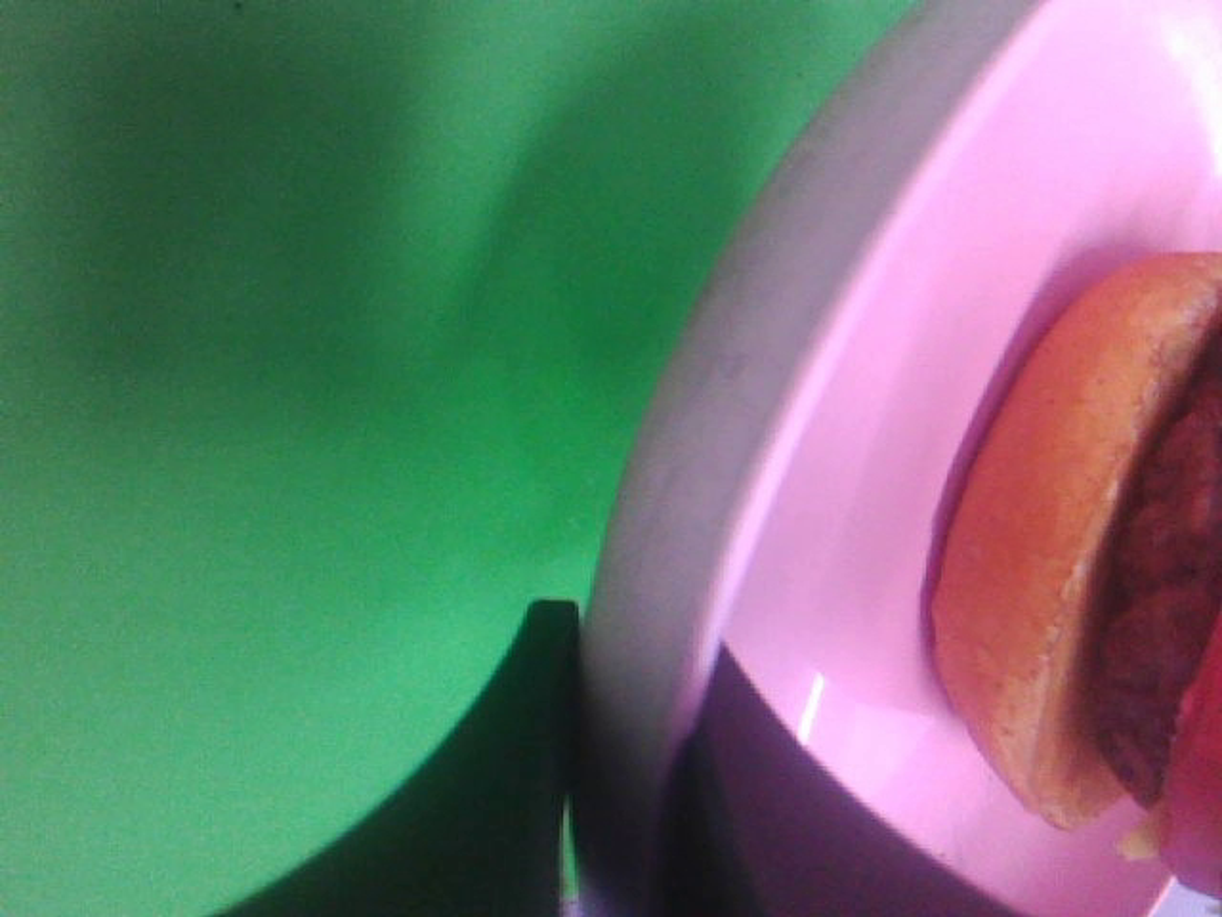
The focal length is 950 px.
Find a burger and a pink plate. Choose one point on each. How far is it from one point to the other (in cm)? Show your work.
Burger: at (1075, 602), depth ≈ 13.6 cm
Pink plate: at (1020, 148), depth ≈ 13.1 cm
Gap across the image ≈ 6.4 cm
Depth gap = 13.6 - 13.1 = 0.5 cm
Total distance = sqrt(gap across the image^2 + depth gap^2) = sqrt(6.4^2 + 0.5^2) = 6.4 cm
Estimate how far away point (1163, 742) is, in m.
0.13
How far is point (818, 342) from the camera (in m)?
0.08
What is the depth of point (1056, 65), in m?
0.13
